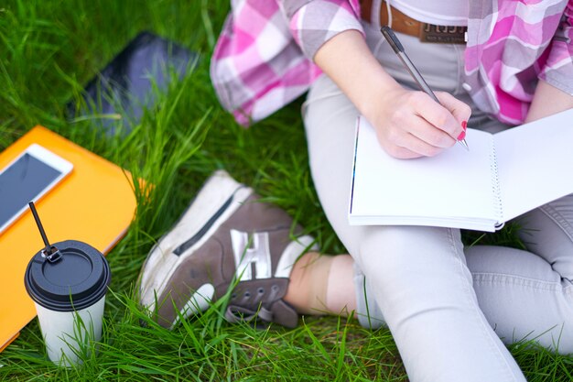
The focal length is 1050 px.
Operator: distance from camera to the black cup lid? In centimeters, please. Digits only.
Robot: 102.0
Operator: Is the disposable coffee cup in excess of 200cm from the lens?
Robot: No.
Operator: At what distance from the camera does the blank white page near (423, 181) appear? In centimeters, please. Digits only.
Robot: 106.4
